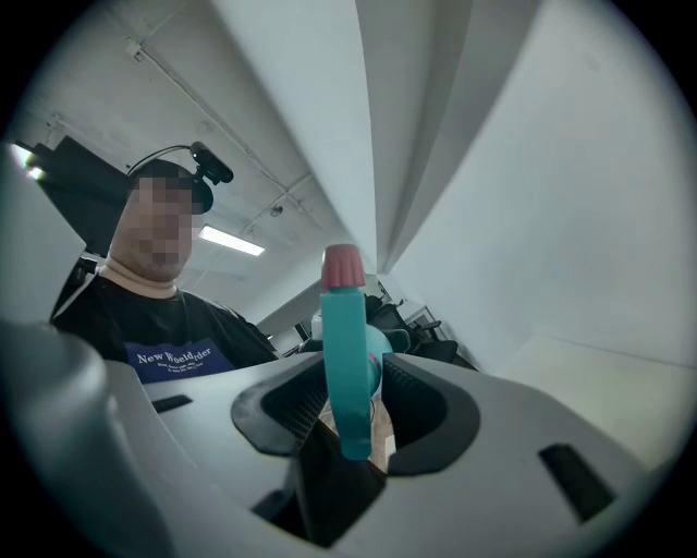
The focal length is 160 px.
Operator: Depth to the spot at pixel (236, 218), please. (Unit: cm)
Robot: 209.6 cm
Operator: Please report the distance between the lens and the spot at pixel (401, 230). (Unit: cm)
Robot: 107.3 cm
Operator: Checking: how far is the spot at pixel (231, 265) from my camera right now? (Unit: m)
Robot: 3.265 m
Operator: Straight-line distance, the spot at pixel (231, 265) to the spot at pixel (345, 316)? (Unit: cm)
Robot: 425.5 cm
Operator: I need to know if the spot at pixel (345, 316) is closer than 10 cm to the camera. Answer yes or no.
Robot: yes
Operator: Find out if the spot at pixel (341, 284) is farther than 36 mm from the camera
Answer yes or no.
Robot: yes
